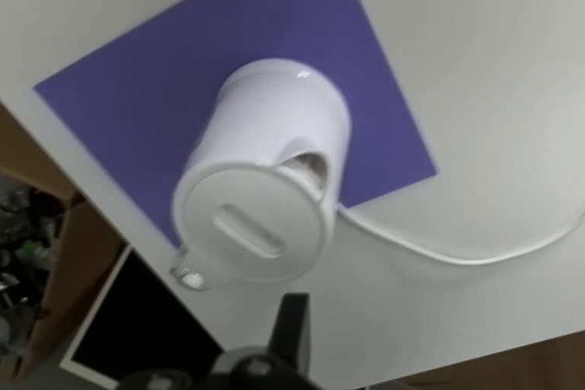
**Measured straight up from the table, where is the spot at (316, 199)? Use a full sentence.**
Measured up from the table, the spot at (316, 199) is at 18.4 cm.

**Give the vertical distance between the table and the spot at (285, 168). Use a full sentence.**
Relative to the table, the height of the spot at (285, 168) is 18.0 cm.

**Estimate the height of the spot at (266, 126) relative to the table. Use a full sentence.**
Relative to the table, the height of the spot at (266, 126) is 13.3 cm.

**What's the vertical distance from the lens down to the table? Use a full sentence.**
The camera is 53.0 cm above the table.

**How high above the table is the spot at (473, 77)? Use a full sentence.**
The spot at (473, 77) is 0.0 cm above the table.

